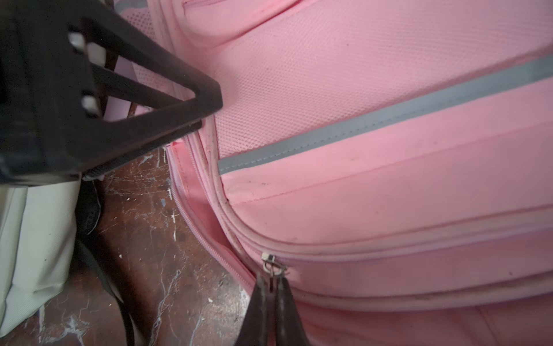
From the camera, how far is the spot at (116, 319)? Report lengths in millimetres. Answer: approx. 209 mm
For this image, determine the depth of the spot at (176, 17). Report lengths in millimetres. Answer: approx. 132 mm
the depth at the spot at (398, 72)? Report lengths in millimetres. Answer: approx. 93 mm
